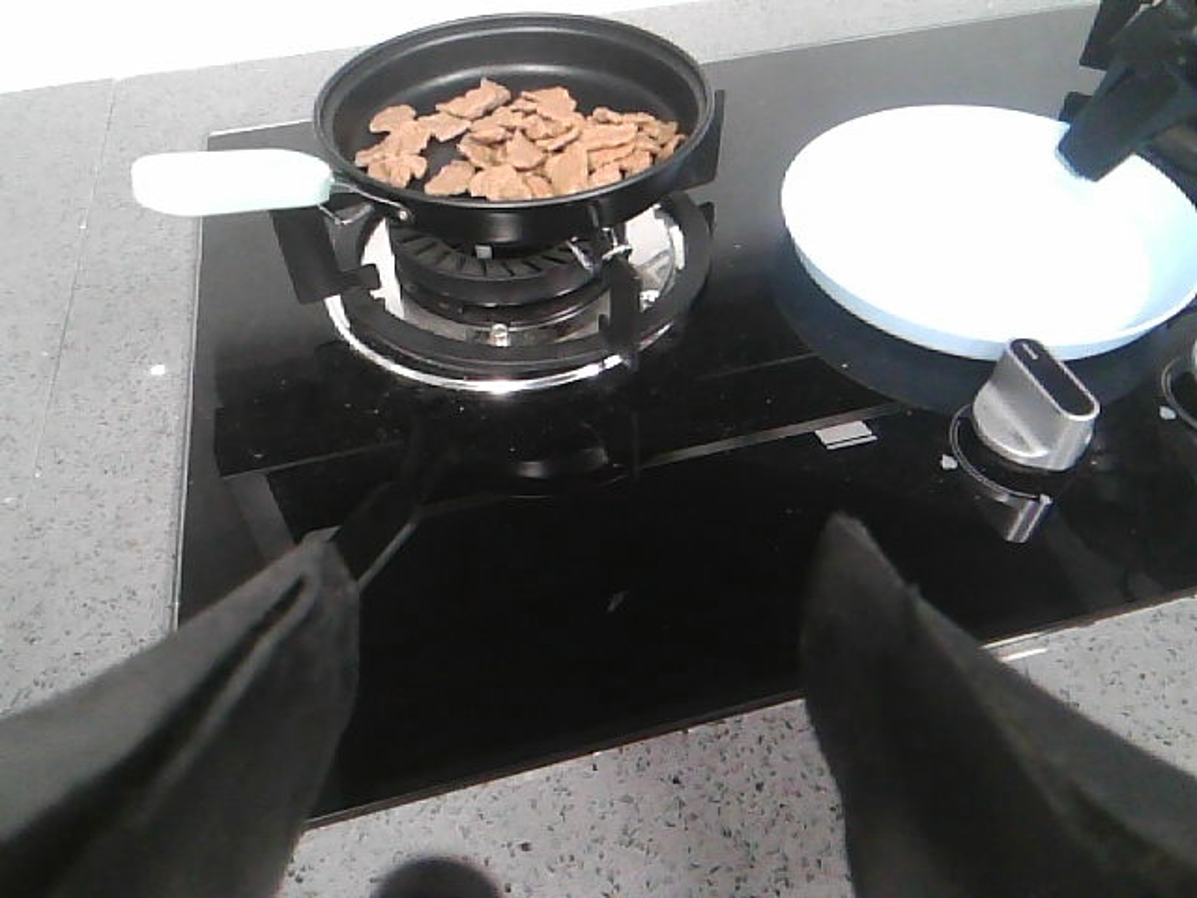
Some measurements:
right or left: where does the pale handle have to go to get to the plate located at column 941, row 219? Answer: Right.
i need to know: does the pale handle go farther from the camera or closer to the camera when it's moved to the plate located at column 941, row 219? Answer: Farther.
